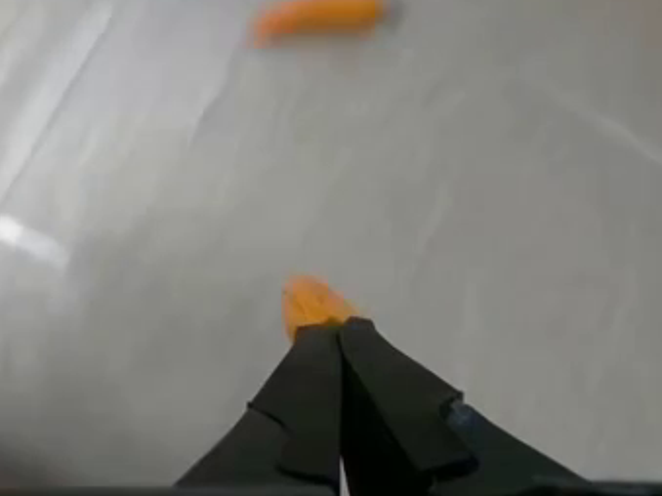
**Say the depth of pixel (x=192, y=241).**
~238 millimeters

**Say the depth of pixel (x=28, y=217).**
~218 millimeters

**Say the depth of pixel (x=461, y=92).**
~281 millimeters

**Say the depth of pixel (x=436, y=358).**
~271 millimeters

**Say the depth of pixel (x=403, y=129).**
~270 millimeters

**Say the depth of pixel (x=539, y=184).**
~292 millimeters

